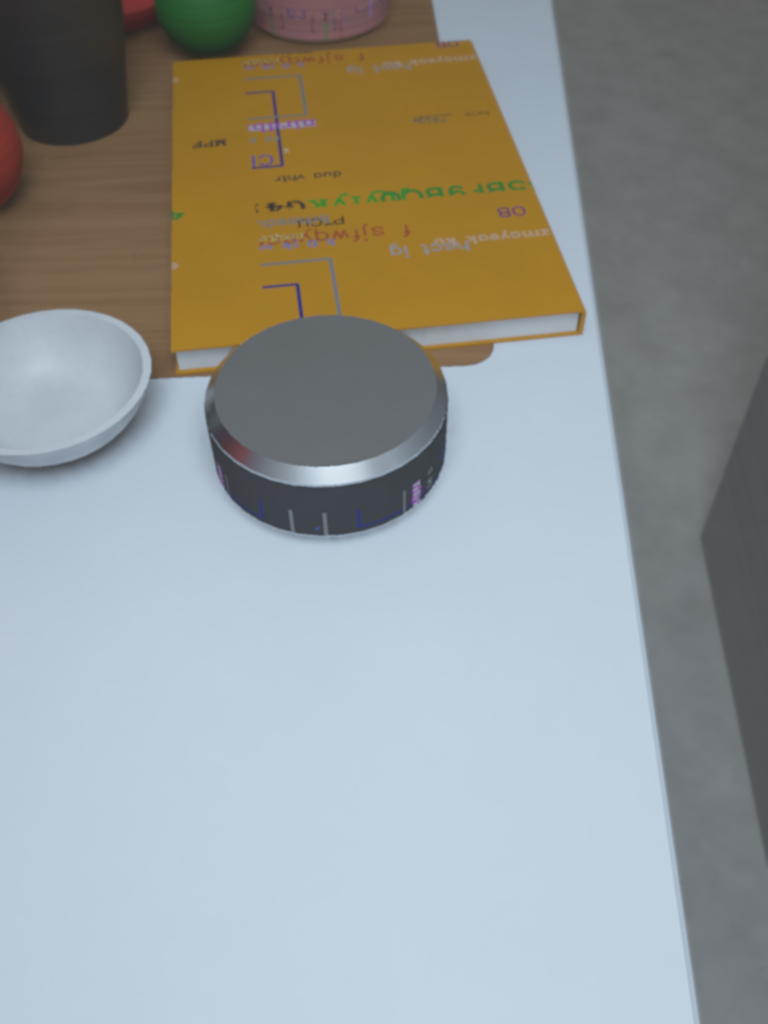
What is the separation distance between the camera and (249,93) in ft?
1.704

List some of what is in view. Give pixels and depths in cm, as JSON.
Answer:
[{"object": "book", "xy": [355, 202], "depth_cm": 45.2}]

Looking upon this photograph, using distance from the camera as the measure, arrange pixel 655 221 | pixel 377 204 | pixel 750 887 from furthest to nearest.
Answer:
pixel 655 221 > pixel 750 887 > pixel 377 204

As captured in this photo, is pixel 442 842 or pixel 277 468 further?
pixel 277 468

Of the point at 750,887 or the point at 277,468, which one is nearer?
the point at 277,468

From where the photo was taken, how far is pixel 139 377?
0.369 meters

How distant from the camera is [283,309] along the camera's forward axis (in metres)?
0.402

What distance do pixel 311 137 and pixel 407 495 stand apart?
0.241 metres

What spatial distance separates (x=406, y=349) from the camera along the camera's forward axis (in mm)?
352

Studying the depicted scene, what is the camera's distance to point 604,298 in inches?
58.12

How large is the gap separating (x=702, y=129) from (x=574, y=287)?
5.199ft

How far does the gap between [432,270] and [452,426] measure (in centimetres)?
8.1

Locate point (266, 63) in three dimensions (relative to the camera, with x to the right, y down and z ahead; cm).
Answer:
(-6.5, -24.6, 54.1)

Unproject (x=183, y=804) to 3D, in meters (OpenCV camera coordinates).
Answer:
(-0.057, 0.083, 0.280)

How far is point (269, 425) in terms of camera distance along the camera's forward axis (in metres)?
0.328

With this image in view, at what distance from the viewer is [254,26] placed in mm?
600

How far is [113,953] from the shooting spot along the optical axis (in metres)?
0.254

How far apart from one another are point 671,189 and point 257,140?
4.413 ft
